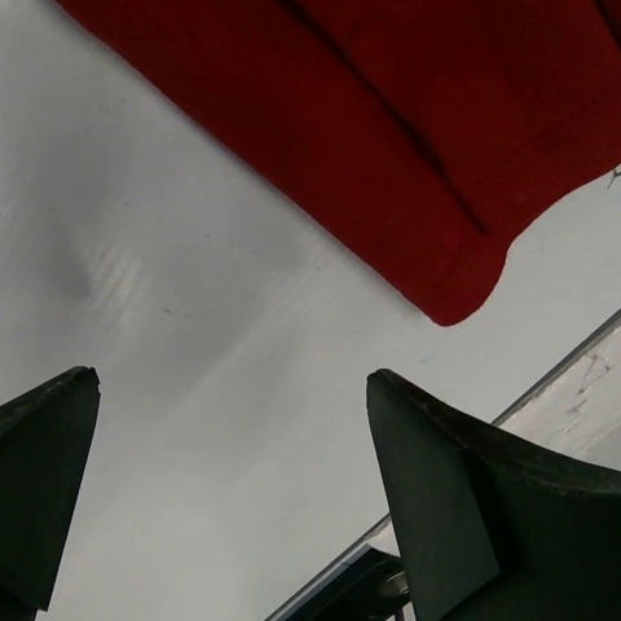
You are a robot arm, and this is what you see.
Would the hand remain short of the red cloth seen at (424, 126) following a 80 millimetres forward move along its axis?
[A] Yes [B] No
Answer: [B]
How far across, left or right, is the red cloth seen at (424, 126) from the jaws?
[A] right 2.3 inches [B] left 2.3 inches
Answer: [A]
